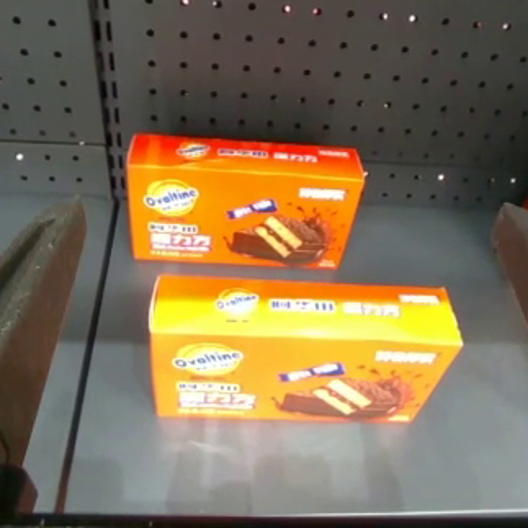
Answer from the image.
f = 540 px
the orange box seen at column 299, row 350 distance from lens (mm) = 308
